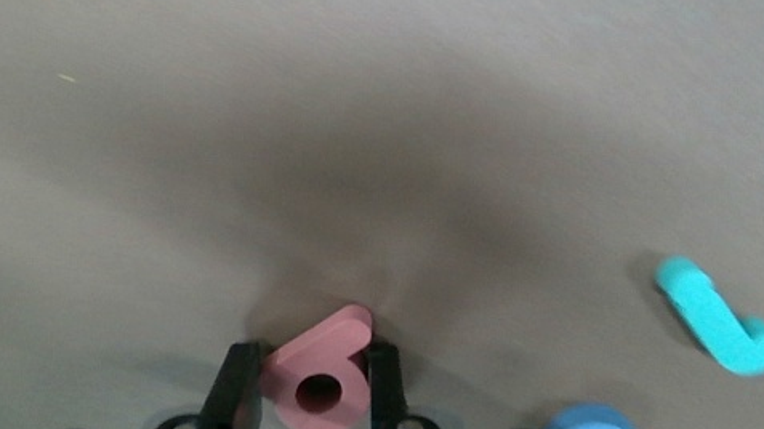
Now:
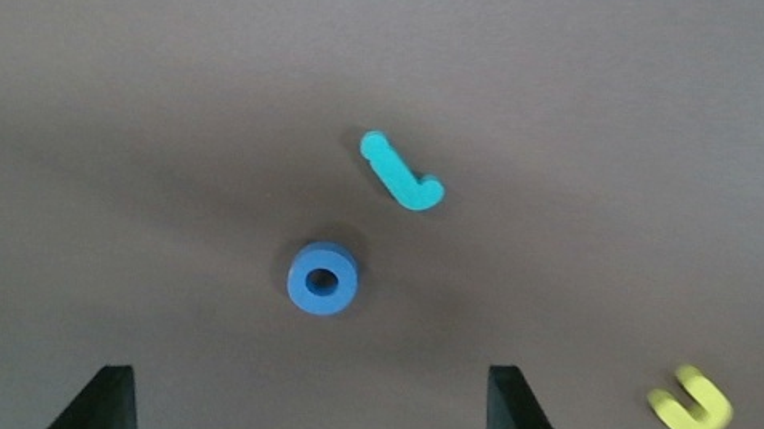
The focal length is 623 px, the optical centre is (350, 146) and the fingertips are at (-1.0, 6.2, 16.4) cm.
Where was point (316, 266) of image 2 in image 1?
out of view
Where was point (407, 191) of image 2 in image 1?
[733, 347]
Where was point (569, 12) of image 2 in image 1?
out of view
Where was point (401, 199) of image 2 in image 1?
[722, 358]
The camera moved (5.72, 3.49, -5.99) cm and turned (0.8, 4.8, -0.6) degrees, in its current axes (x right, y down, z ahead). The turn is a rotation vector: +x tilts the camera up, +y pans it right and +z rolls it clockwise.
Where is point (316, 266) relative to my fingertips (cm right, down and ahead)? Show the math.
In image 1: out of view, so can't triangulate
Depth by eye: about 21.6 cm
Right of the camera = (x - centre x) * depth / focal length = (316 - 350) * 21.6 / 623 = -1.2 cm
Down from the camera = (y - centre y) * depth / focal length = (266 - 146) * 21.6 / 623 = 4.2 cm
From the fingertips = (right, down, depth) - fingertips = (-1.2, 4.2, 21.6) - (-1.0, 6.2, 16.4) = (-0.2, -2.0, 5.2) cm
Between the fingers? no
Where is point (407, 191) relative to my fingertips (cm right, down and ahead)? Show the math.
In image 1: (733, 347)
Lens distortion: small
With the camera's turn undone = (733, 347) rotated by (-0.8, -4.8, 0.6) degrees = (664, 351)
Disparity in x = 664 - 407 = 257 px
Pixels from centre = 664 - 350 = 314 px
Depth = (focal length * move right - pixels from centre * move ahead) / disparity = (623 * 5.72 - 314 * (-5.99)) / 257 = (3563.56 - (-1880.86)) / 257 = 5444.42 / 257 = 21.2 cm
Right of the camera = (x - centre x) * depth / focal length = (407 - 350) * 21.2 / 623 = 1.9 cm
Down from the camera = (y - centre y) * depth / focal length = (191 - 146) * 21.2 / 623 = 1.5 cm
From the fingertips = (right, down, depth) - fingertips = (1.9, 1.5, 21.2) - (-1.0, 6.2, 16.4) = (2.9, -4.7, 4.8) cm
Between the fingers? no
